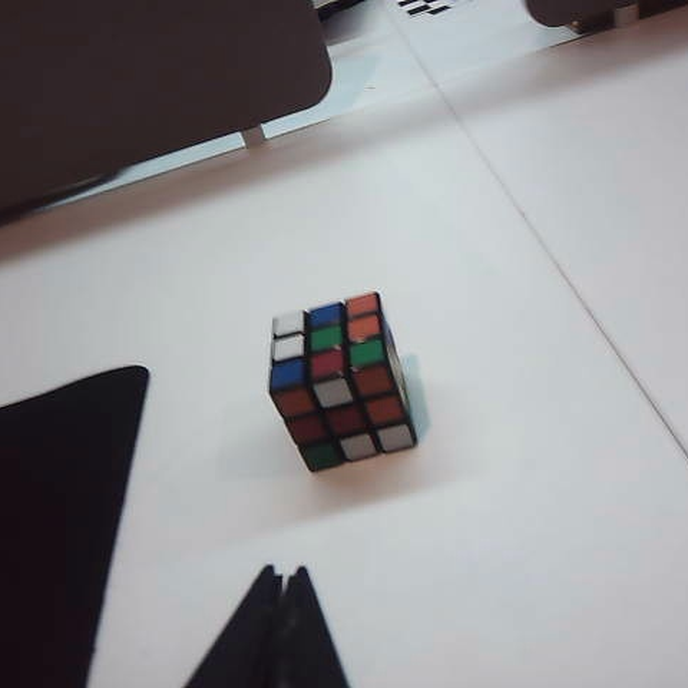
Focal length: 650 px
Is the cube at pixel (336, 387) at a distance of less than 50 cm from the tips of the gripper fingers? yes
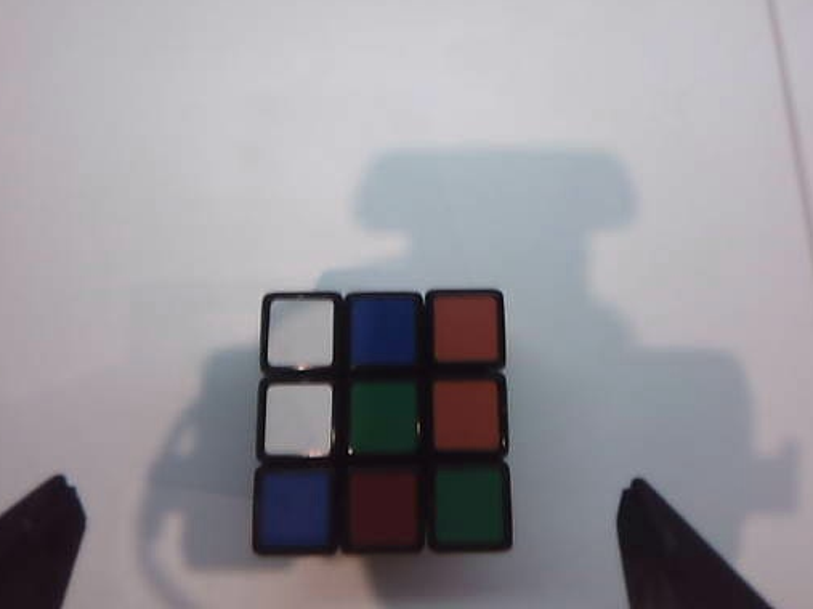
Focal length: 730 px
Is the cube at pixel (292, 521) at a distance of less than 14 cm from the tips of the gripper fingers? yes
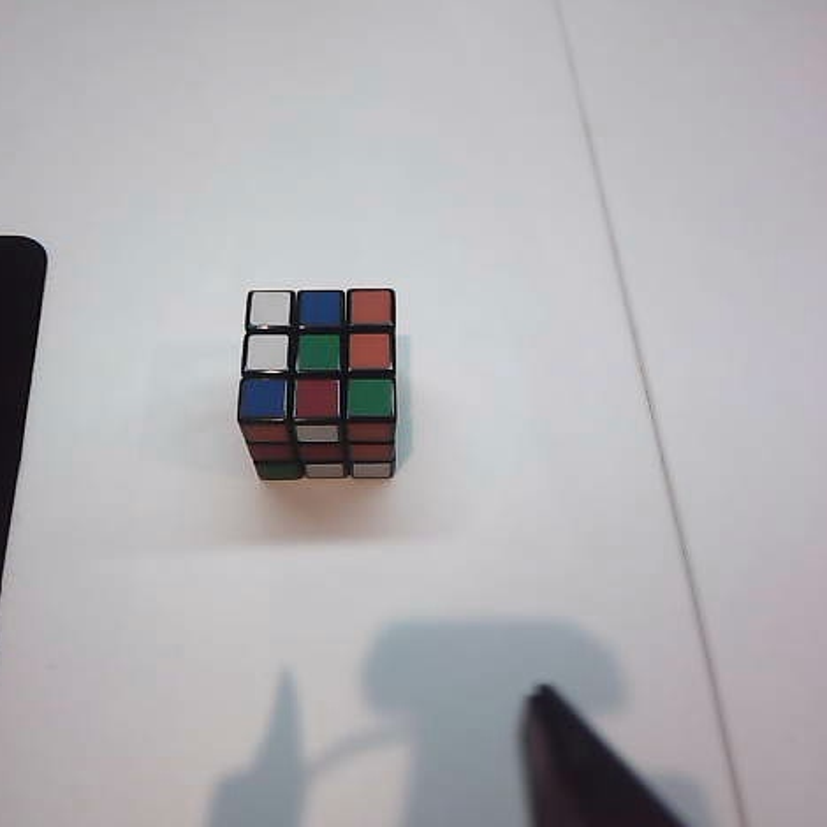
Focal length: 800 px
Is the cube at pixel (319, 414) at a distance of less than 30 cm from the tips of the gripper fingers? yes
